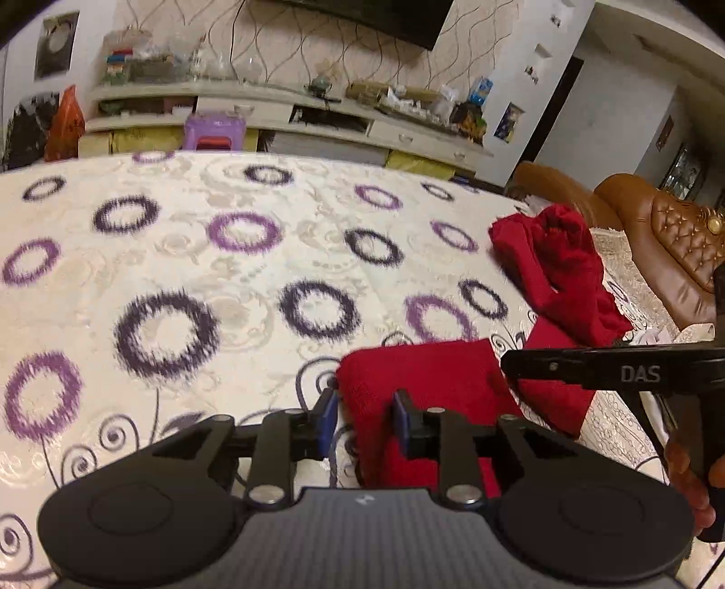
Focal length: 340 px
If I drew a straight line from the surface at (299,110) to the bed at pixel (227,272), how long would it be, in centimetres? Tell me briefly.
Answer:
They're about 158.0 cm apart.
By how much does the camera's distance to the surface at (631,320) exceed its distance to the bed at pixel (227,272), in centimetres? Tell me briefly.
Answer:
About 26.1 cm.
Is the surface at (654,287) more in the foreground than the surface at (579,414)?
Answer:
no
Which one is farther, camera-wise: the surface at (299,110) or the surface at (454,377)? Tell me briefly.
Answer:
The surface at (299,110) is further away.
